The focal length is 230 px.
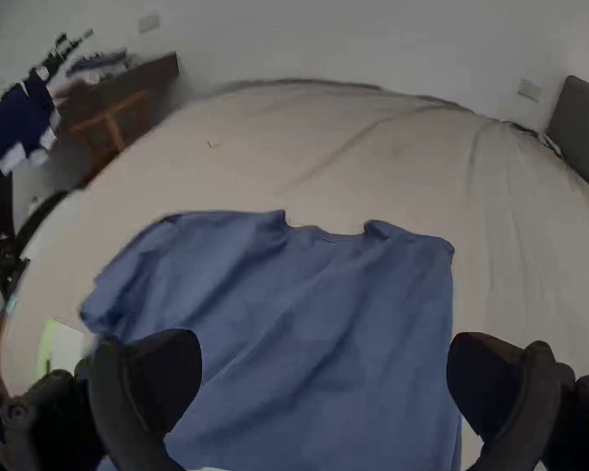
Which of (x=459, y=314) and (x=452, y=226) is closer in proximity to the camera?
(x=459, y=314)

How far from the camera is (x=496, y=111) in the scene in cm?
80.2

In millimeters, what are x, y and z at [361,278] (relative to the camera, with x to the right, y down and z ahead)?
(83, 54, 276)

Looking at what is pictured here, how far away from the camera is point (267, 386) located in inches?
7.91

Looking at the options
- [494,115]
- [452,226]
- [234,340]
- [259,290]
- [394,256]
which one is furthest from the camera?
[494,115]

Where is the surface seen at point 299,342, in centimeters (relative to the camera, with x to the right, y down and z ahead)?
(0.3, 11.4, 23.0)

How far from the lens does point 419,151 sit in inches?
19.57

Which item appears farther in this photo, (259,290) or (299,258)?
(299,258)

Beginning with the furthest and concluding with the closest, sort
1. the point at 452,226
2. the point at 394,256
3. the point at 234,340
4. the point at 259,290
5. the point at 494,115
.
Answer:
the point at 494,115, the point at 452,226, the point at 394,256, the point at 259,290, the point at 234,340

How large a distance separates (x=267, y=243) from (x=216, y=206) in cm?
13.5

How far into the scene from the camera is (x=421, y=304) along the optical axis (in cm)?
25.3

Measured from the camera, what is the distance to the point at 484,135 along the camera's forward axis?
0.622 m

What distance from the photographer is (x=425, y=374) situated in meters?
0.197

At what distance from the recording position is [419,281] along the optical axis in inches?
10.76

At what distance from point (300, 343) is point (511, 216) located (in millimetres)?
494

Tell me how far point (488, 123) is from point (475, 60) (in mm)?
345

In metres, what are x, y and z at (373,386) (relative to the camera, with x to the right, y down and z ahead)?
(0.076, 0.159, 0.198)

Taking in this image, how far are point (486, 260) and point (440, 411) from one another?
24.8 cm

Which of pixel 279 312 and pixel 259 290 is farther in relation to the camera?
pixel 259 290

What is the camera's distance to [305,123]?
0.589 m

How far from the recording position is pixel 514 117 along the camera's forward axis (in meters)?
0.774

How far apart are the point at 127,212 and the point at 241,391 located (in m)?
0.389

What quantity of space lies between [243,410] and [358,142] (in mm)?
562
